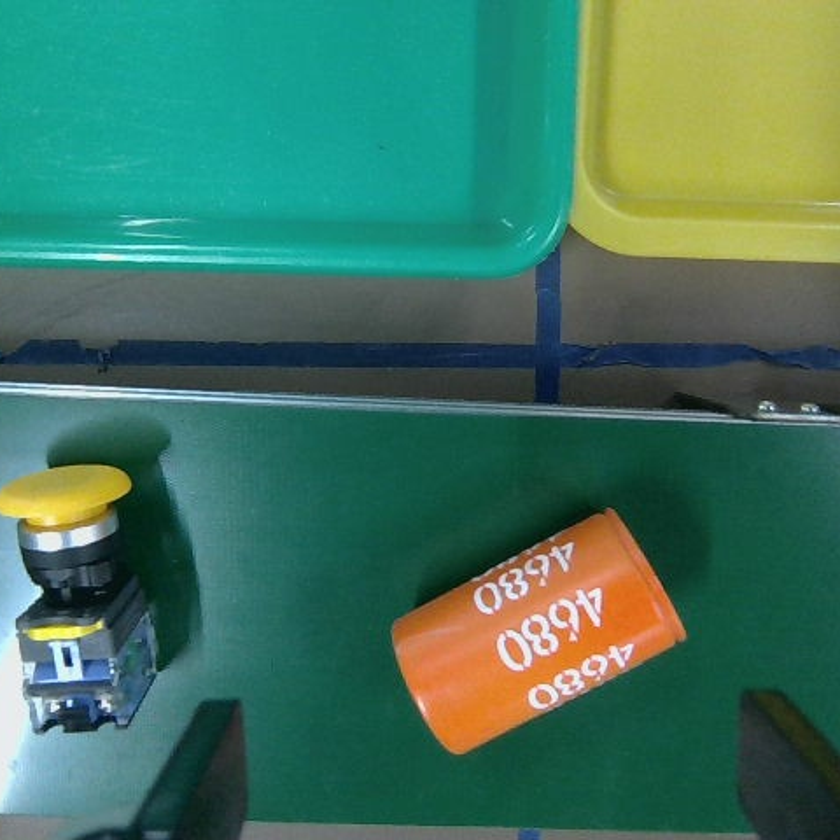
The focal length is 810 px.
> How far do I shift left or right to line up with the smooth yellow-capped button at 58,497 in cm?
left by 12.1
> How far do I shift left or right to line up with the yellow tray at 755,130 in cm?
right by 11.7
> Let me know the depth of the yellow tray. (in cm)
31.9
> How far does the TCP still need to travel forward to reach the level of the smooth yellow-capped button at 58,497 in cm?
8.5
